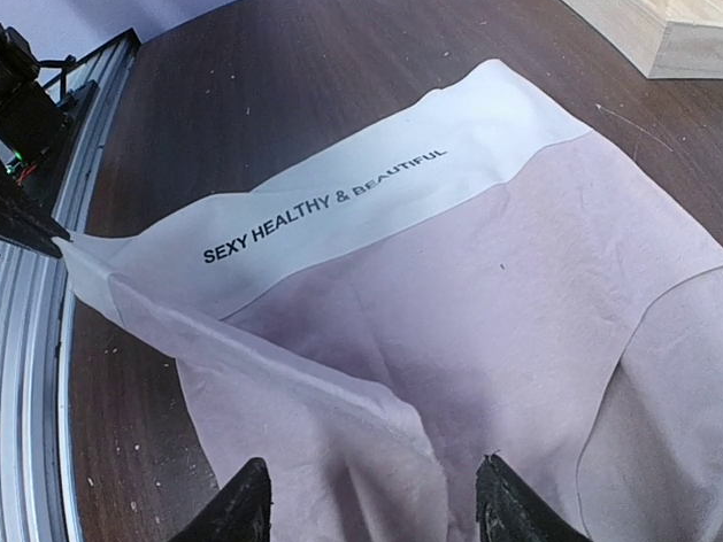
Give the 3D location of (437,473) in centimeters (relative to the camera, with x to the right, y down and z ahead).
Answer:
(2.6, 7.0, 12.1)

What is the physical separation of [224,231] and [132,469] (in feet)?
0.40

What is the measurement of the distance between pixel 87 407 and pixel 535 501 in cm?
20.1

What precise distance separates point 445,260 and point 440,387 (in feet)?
0.17

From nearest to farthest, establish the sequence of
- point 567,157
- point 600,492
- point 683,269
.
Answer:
point 600,492, point 683,269, point 567,157

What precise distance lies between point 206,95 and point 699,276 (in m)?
0.33

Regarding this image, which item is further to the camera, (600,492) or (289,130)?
(289,130)

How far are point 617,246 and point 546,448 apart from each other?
9.2cm

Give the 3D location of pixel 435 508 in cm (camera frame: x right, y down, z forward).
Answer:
(2.5, 8.2, 11.5)

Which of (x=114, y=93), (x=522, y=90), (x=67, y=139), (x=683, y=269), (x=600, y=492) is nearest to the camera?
(x=600, y=492)

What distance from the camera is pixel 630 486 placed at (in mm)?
104

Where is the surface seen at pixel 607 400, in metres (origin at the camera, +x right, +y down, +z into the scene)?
(0.092, 0.049, 0.121)

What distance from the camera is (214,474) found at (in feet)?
0.44

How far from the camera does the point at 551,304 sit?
0.464 feet

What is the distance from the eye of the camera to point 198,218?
18.0 centimetres

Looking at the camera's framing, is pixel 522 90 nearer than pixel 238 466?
No

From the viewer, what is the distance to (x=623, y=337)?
5.07 inches

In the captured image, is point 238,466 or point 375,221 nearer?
point 238,466

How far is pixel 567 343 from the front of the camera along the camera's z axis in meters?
0.13

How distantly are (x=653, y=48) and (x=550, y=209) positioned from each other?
0.16 meters

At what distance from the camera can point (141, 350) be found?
0.17 metres

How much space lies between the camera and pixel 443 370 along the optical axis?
138 millimetres

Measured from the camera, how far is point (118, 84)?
351mm
